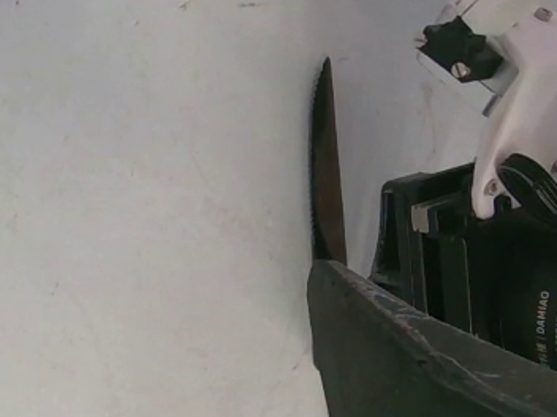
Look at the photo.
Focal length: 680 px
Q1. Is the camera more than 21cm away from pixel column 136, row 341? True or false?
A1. True

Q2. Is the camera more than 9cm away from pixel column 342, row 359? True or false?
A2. True

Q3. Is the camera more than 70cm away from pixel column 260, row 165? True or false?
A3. False

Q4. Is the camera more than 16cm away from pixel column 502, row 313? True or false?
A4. True

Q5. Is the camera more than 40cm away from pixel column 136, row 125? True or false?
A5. False

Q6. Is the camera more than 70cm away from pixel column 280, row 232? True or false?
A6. False

